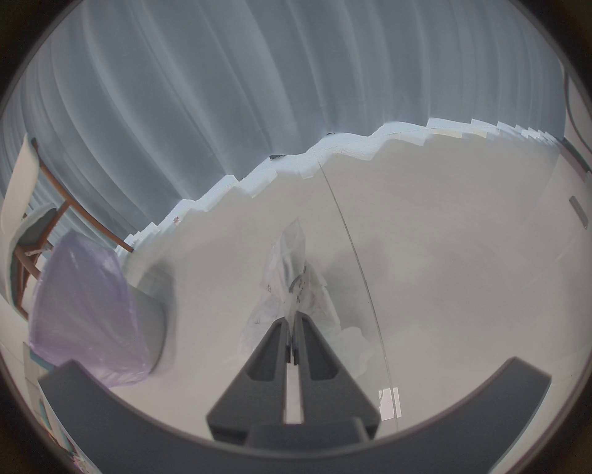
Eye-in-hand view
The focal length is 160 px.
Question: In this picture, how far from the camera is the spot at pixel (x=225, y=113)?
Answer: about 30.6 centimetres

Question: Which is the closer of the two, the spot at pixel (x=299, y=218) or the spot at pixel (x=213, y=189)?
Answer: the spot at pixel (x=299, y=218)

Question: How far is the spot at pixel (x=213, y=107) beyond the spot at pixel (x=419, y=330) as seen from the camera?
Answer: about 15.1 centimetres

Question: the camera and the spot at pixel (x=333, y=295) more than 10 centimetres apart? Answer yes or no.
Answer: yes

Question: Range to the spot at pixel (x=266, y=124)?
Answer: about 37.6 centimetres

